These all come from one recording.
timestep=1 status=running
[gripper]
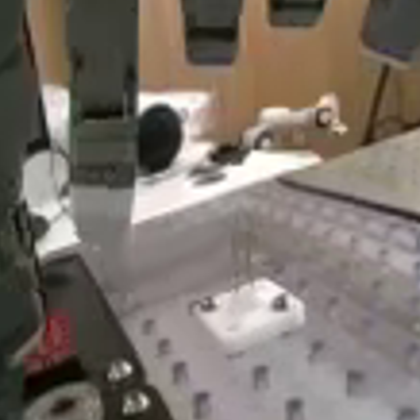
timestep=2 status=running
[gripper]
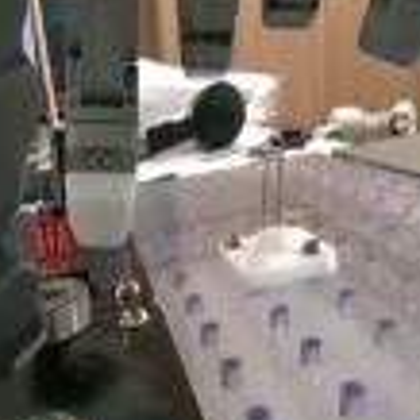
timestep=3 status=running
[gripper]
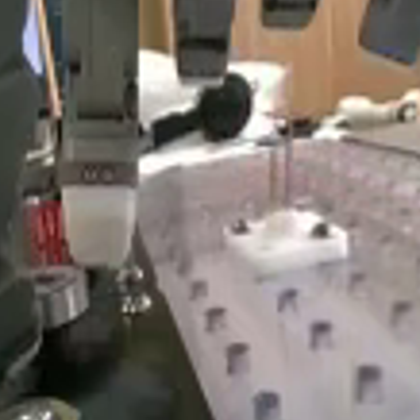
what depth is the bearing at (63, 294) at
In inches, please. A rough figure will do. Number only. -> 5
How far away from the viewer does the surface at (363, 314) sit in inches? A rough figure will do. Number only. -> 6
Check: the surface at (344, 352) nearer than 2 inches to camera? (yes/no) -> No
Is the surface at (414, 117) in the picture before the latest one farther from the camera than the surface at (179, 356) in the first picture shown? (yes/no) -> Yes
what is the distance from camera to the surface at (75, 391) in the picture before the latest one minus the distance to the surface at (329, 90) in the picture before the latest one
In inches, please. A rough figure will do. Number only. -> -103
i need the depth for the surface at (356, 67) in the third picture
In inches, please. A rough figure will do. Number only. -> 109
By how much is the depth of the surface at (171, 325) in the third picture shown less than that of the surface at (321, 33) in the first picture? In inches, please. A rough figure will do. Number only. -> 112
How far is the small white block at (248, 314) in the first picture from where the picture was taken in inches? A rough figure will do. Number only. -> 9
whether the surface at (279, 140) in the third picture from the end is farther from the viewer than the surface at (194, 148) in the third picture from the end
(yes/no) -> Yes
